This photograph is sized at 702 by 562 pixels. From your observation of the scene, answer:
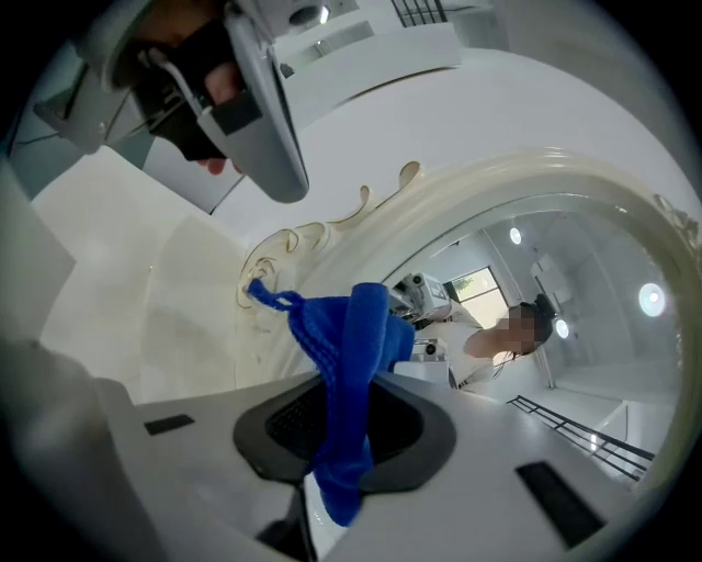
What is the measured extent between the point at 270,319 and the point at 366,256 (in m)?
0.131

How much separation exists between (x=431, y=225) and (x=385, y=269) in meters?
0.057

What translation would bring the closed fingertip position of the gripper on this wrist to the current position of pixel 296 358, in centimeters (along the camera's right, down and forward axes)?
(-4.6, 1.7, 3.7)

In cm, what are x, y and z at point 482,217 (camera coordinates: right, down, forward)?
(12.7, -6.5, 13.3)

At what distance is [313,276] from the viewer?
161mm

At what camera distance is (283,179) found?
74 mm

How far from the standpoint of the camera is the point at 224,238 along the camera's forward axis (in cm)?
25.2

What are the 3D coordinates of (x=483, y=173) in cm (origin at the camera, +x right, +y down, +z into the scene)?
(12.3, -10.4, 11.5)

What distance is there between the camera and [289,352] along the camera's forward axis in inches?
5.70

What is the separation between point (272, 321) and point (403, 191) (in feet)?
0.644

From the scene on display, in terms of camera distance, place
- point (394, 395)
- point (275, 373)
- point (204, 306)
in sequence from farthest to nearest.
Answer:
1. point (204, 306)
2. point (275, 373)
3. point (394, 395)

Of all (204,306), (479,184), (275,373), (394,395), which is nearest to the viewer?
(394,395)

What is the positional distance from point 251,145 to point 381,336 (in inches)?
4.43

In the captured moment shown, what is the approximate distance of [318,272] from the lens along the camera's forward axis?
6.25 inches

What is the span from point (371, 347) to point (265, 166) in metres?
0.105

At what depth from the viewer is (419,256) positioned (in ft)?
0.504

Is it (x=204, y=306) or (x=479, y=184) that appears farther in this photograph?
(x=204, y=306)

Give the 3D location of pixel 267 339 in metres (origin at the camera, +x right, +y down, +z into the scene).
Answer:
(-0.095, 0.062, 0.167)

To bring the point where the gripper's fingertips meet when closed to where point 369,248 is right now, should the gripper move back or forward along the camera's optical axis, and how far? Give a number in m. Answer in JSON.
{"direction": "forward", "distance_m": 0.036}

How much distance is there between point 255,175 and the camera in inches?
2.60

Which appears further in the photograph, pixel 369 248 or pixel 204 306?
pixel 204 306

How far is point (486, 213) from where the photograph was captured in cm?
12.9

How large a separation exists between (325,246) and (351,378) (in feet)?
0.438

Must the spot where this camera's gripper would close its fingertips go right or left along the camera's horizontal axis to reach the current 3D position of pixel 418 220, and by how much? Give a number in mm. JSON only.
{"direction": "right", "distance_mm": 63}

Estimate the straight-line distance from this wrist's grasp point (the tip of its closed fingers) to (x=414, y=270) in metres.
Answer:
0.112

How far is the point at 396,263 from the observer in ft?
0.495

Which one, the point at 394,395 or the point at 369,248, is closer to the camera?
the point at 394,395
